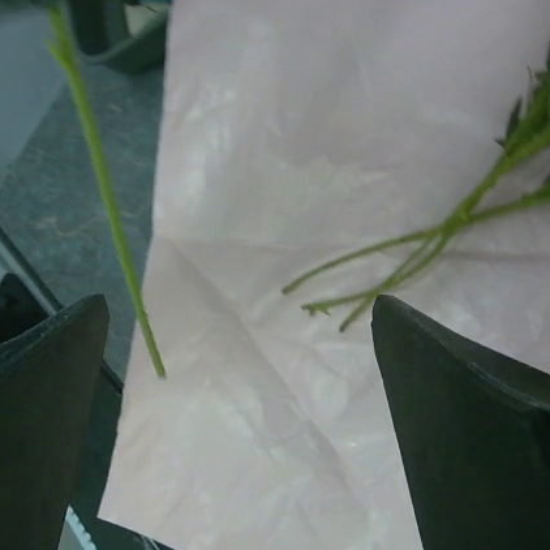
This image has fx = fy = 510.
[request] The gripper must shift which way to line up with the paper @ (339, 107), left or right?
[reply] right
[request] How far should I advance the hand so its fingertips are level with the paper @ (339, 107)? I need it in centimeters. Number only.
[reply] 32.2
